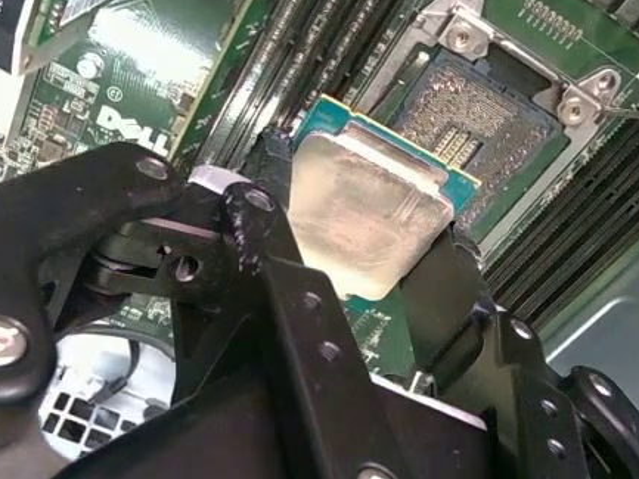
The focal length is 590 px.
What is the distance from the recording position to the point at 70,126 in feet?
0.672

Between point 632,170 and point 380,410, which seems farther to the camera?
point 632,170

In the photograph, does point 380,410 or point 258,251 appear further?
point 258,251

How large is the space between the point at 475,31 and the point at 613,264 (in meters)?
0.112

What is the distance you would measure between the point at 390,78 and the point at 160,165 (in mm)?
107

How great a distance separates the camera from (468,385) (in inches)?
4.38

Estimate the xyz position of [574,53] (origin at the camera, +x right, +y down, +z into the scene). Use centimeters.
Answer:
(8.2, -5.9, 18.6)

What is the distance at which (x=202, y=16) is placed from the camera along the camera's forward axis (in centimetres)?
18.4

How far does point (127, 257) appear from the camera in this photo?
3.92 inches

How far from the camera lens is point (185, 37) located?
0.187 m

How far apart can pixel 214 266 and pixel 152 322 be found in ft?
0.529

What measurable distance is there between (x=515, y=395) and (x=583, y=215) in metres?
0.142

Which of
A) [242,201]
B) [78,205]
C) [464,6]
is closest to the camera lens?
[78,205]

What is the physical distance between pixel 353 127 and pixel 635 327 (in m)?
0.151

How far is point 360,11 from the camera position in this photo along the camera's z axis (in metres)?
0.180

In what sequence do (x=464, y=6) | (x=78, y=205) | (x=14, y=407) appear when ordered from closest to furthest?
(x=14, y=407) < (x=78, y=205) < (x=464, y=6)

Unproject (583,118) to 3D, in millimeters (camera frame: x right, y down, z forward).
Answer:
(87, -40, 193)

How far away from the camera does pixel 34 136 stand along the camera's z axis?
8.19 inches

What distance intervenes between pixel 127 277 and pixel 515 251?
166 mm

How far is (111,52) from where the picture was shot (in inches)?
7.50

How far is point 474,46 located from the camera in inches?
7.09

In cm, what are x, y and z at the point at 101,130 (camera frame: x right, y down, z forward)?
(-7.7, -3.8, 20.6)

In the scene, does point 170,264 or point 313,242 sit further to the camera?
point 313,242
